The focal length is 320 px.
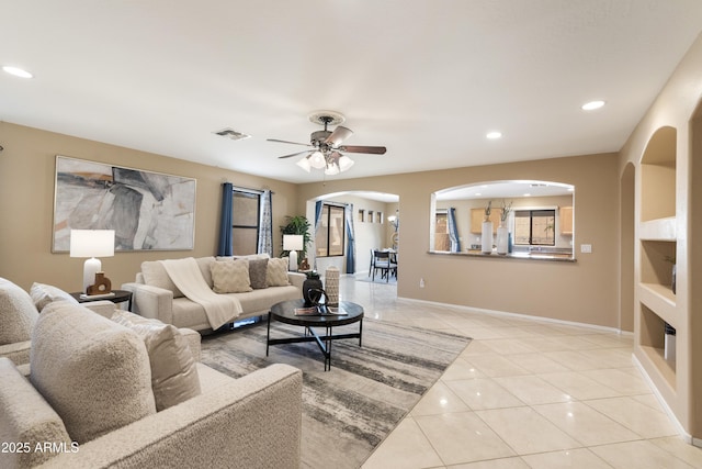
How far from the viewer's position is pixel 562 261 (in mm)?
4598

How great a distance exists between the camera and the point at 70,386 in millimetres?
873

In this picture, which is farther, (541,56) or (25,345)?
(541,56)

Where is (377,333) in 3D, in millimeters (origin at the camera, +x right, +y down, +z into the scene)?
(333, 1225, 3934)

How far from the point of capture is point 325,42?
201 cm

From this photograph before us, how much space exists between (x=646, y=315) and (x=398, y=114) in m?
3.05

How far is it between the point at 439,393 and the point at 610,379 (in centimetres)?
163

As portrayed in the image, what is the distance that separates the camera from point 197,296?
3.75m

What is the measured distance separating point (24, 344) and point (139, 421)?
1411mm

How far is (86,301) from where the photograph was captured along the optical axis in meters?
2.99

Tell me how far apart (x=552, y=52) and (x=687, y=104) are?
2.95ft

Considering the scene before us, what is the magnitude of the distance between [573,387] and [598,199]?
9.55 feet

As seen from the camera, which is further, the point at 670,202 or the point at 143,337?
the point at 670,202

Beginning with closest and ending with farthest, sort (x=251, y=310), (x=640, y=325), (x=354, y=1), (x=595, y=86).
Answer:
(x=354, y=1) → (x=595, y=86) → (x=640, y=325) → (x=251, y=310)

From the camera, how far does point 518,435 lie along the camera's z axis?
199cm

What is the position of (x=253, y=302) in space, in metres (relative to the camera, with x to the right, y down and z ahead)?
(-1.22, 0.86, 4.00)

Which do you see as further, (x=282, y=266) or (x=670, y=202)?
(x=282, y=266)

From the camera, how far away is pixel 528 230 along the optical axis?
9180 millimetres

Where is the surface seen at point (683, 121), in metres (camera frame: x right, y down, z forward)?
(2.15, -0.73, 2.04)

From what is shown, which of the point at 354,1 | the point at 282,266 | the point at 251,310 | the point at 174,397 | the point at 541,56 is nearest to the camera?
the point at 174,397

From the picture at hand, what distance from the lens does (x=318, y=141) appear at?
3186mm

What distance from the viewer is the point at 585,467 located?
1728mm

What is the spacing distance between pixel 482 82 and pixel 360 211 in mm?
7626
